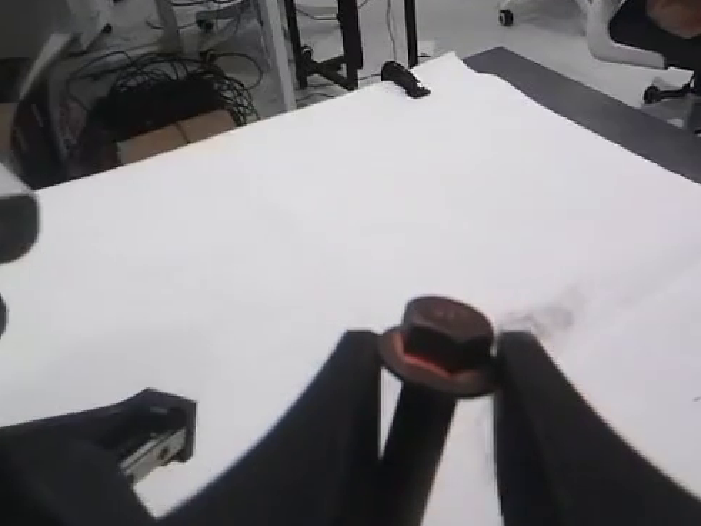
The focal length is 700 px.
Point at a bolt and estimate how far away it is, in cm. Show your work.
Location: (444, 333)
Endpoints: (403, 320), (490, 349)
Size in the image = sqrt((490 - 403)^2 + (349 - 320)^2) = 92 px
Actual size: about 1.5 cm
Depth = focal length * actual size / size in the image = 700 * 1.5 / 92 = 11.4 cm
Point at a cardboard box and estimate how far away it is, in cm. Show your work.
Location: (197, 127)
Endpoints: (118, 154), (231, 117)
Size in the image = sqrt((231 - 118)^2 + (154 - 117)^2) = 119 px
Actual size: about 29.9 cm
Depth = focal length * actual size / size in the image = 700 * 29.9 / 119 = 175.9 cm
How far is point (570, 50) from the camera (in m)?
2.609
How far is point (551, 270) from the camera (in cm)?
50.0
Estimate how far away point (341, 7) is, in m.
2.143
